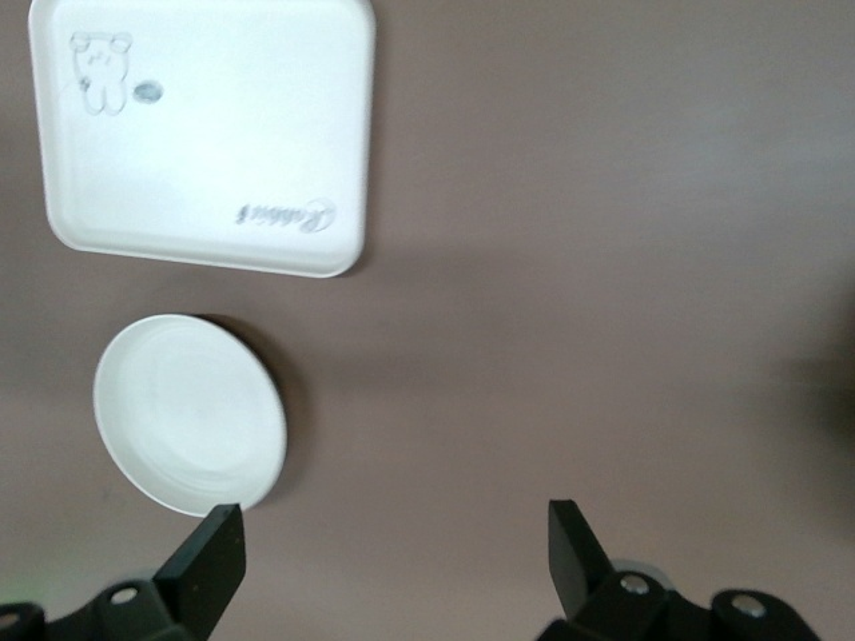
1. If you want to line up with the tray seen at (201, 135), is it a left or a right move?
left
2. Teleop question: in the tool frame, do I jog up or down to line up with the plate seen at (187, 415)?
down
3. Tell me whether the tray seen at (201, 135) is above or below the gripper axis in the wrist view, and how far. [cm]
18.4 up
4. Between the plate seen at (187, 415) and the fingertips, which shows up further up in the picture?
the plate seen at (187, 415)
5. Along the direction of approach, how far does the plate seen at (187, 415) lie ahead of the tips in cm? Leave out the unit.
33.0
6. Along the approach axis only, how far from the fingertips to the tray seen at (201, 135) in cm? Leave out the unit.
28.8
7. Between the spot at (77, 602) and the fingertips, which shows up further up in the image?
the fingertips
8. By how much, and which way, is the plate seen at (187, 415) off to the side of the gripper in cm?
22.1 to the left
